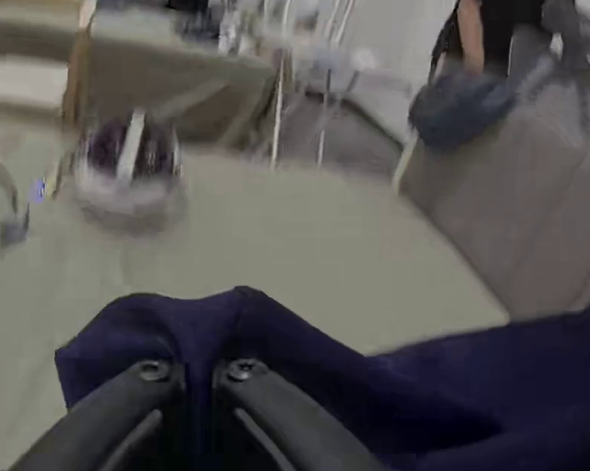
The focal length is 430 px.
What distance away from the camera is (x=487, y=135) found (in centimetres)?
93.8

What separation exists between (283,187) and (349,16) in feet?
10.643

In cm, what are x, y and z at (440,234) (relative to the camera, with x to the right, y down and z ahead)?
(37.2, 0.5, 107.2)

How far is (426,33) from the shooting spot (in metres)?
3.002

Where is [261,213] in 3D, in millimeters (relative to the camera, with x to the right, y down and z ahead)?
(-66, -44, 858)

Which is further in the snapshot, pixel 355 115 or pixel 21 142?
pixel 355 115

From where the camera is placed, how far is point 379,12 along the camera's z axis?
136.55 inches

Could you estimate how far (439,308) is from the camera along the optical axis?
793 mm

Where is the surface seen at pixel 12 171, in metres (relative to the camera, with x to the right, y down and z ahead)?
(-0.519, -0.107, 0.667)

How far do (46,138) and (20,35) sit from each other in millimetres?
1110

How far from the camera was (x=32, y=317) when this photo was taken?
453 mm

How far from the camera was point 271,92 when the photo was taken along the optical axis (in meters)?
2.066

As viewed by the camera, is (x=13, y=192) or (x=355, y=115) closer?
(x=13, y=192)

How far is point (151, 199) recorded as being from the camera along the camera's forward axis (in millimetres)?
656

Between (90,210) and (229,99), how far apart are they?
4.870 ft

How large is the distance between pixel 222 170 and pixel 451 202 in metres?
0.571

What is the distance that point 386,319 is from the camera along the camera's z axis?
712mm

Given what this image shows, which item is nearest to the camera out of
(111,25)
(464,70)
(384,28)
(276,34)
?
(464,70)

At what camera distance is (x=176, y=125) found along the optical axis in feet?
6.511

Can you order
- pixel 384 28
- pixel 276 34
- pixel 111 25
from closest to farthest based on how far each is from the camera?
1. pixel 276 34
2. pixel 111 25
3. pixel 384 28

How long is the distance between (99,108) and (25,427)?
5.827 ft

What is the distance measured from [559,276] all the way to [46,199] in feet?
3.143

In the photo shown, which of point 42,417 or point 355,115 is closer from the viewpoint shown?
point 42,417
